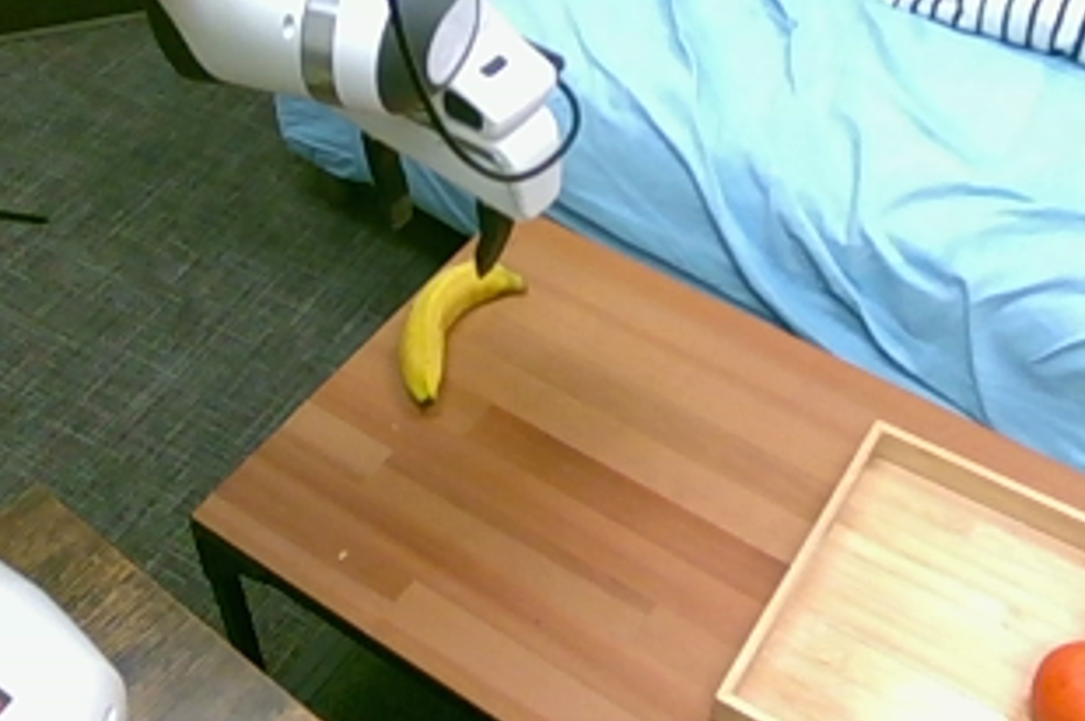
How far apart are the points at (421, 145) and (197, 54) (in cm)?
20.8
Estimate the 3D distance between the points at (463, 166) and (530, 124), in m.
0.073
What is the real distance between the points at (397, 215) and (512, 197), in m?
0.160
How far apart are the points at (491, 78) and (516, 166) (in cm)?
5.9
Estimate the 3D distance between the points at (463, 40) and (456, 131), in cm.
13.0
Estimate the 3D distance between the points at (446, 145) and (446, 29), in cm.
17.2
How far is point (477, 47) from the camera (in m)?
0.892
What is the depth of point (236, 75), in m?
0.820
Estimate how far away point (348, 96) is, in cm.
79.6
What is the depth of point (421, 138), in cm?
97.2
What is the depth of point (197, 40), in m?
0.802
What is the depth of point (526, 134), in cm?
90.2
